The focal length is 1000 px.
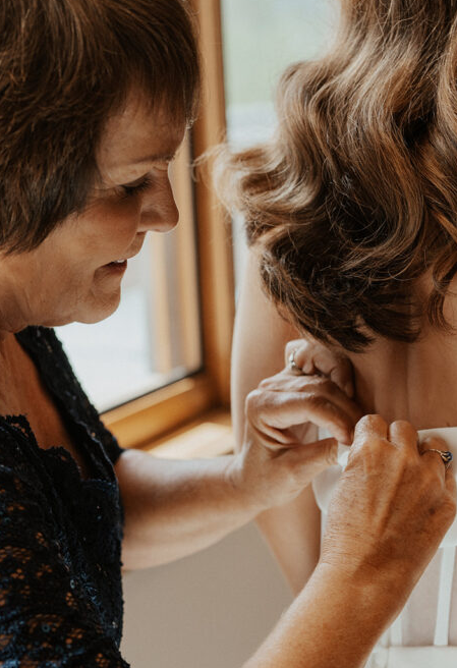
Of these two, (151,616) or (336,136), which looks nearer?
(336,136)

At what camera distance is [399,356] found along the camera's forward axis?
1151 millimetres

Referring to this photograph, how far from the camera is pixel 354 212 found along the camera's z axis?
1.10 m

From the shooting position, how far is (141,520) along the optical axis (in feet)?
4.56

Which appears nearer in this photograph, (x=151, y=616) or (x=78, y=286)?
(x=78, y=286)

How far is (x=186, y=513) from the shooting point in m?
1.37

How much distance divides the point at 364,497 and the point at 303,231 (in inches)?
12.4

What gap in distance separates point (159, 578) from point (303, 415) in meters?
0.68

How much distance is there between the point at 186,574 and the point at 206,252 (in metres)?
0.78

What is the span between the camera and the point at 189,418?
88.2 inches

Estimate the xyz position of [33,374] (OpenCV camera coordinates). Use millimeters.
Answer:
(-245, 51, 1262)

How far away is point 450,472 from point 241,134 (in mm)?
1349

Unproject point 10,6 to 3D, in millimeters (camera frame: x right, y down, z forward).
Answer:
(-175, -263, 814)

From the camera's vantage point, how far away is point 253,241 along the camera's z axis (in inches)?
47.8

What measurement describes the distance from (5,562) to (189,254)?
155 cm

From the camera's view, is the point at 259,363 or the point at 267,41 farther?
the point at 267,41

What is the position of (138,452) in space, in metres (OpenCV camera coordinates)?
(-0.13, 0.18, 1.48)

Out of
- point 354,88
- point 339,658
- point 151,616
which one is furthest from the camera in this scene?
point 151,616

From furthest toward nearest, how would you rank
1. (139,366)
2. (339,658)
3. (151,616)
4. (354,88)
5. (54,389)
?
(139,366) → (151,616) → (54,389) → (354,88) → (339,658)

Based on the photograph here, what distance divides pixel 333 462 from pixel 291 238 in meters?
0.29

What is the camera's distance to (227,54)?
7.33ft

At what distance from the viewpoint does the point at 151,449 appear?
206 centimetres

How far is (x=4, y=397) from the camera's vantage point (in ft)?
3.59
